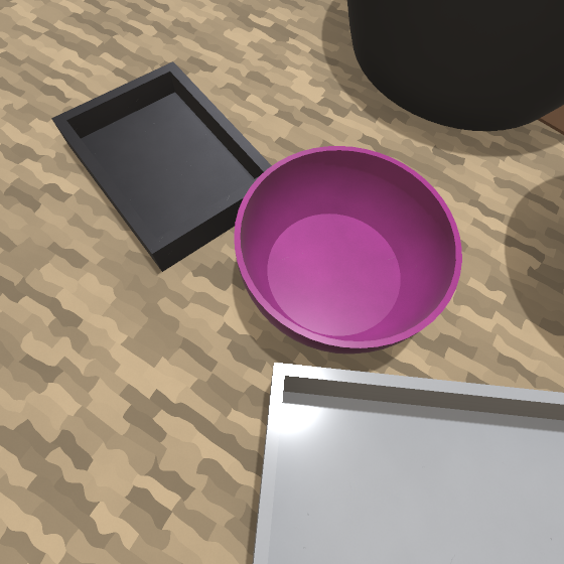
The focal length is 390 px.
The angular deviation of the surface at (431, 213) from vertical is 4 degrees.
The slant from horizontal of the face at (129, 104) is 90 degrees.
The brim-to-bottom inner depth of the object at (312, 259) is 4.9 centimeters.
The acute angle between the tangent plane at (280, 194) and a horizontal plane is 74 degrees.
